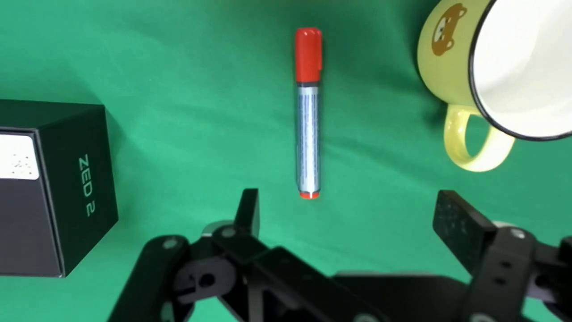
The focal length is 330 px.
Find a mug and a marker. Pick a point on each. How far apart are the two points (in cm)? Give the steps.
Mug: at (495, 46), depth ≈ 23.7 cm
Marker: at (309, 35), depth ≈ 22.4 cm
Gap in the image plane ≈ 13.5 cm
Depth gap = 23.7 − 22.4 = 1.3 cm
Distance = √(gap in the image plane² + depth gap²) = √(13.5² + 1.3²) = 13.6 cm
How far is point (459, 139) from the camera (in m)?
0.24
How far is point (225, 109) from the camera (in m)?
0.25
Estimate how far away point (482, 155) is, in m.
0.20
